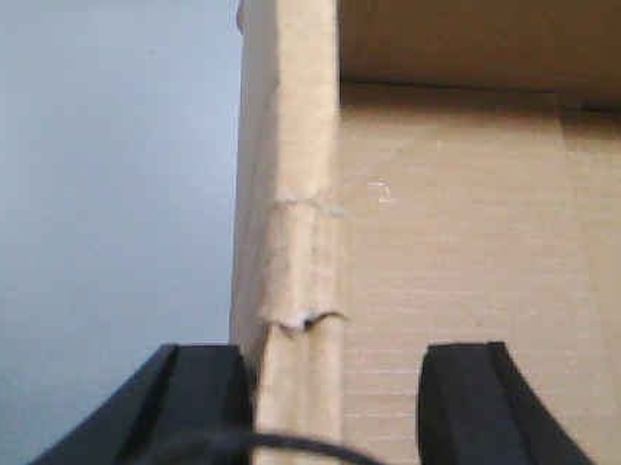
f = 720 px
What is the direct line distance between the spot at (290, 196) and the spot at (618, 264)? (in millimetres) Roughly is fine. 277 mm
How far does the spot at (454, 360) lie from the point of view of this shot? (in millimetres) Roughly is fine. The spot at (454, 360) sits about 101 mm away.
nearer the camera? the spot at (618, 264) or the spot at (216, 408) the spot at (216, 408)
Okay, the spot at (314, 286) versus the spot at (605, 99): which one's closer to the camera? Looks like the spot at (314, 286).
